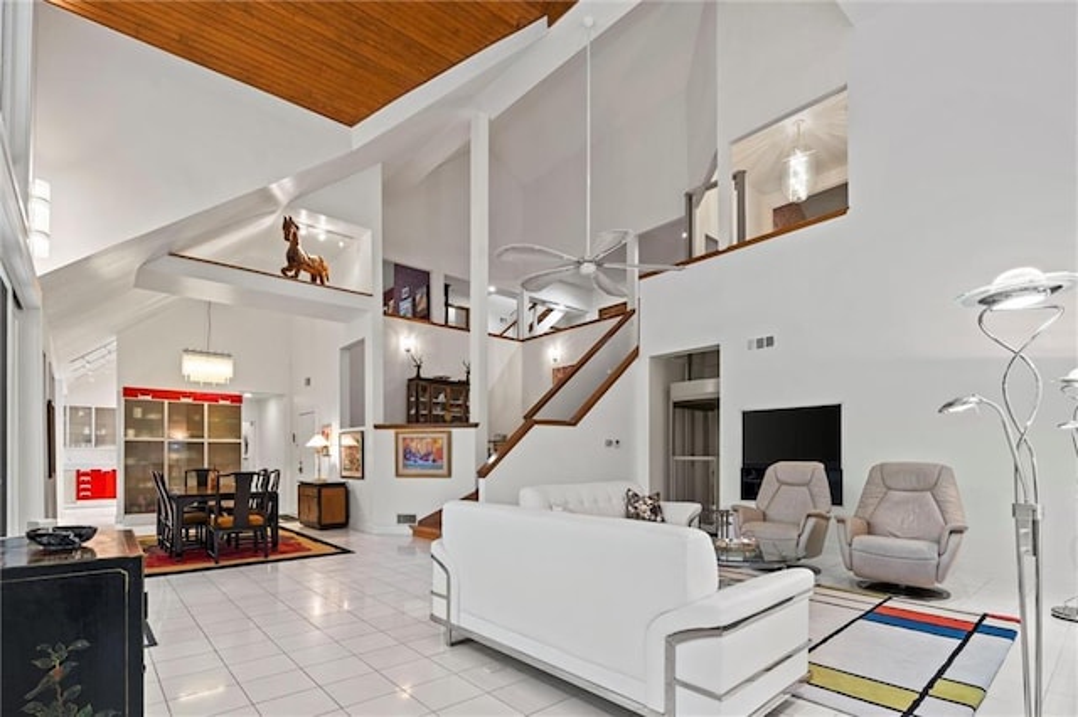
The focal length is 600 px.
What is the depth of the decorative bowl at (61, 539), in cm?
251.0
